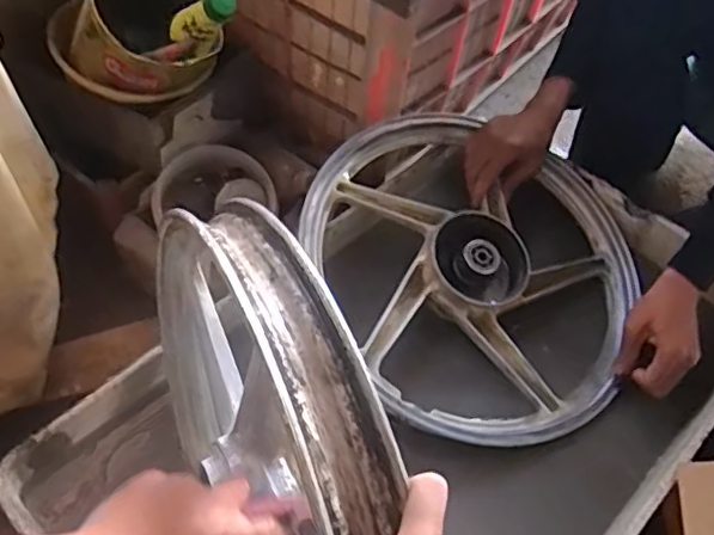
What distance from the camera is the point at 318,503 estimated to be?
0.316 m

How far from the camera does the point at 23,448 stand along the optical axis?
2.171 ft

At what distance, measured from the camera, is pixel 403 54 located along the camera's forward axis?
32.76 inches

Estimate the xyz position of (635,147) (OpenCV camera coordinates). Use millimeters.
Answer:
(430, -185, 1028)

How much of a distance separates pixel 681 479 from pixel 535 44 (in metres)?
0.854

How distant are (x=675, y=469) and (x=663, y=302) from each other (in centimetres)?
19.1

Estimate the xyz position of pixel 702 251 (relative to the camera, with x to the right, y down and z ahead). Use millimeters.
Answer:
(441, -21, 851)

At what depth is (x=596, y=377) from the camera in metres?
0.797

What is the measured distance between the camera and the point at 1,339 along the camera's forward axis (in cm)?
73.0

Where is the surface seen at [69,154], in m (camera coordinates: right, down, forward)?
(-0.353, -0.139, 0.822)

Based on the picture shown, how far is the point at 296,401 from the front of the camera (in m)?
0.342

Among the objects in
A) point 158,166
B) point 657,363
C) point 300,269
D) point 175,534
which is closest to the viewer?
point 175,534

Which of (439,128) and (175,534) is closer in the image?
(175,534)

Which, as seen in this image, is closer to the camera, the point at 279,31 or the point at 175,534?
the point at 175,534

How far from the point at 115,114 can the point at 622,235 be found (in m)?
0.668

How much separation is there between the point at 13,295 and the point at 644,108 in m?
0.890

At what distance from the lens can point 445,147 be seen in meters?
0.957

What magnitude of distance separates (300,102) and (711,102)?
604mm

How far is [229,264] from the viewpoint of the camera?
0.393 m

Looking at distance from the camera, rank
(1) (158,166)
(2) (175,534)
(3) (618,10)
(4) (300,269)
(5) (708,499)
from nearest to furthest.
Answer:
(2) (175,534), (4) (300,269), (5) (708,499), (1) (158,166), (3) (618,10)

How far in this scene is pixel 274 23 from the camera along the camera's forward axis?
2.917ft

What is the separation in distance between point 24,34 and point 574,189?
2.349ft

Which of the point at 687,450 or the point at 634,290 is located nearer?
the point at 687,450
